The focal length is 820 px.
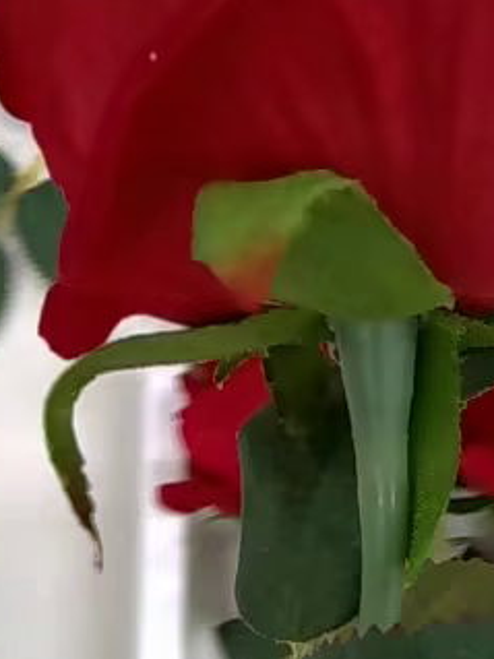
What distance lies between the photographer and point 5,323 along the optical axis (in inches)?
12.18

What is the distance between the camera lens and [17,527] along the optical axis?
29.2 cm

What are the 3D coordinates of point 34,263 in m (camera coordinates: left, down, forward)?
(0.080, -0.025, 0.313)

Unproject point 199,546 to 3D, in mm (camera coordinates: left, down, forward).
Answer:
(16, 75, 279)

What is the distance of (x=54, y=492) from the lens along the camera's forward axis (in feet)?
0.965

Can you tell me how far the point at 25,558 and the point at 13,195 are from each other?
136 millimetres

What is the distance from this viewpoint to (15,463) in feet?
0.976

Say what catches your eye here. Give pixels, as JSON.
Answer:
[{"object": "rose", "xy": [364, 9]}]

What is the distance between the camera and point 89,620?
0.930 feet

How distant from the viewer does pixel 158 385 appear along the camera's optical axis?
268mm

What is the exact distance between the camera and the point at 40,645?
282mm

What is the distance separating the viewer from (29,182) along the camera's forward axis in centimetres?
31.9
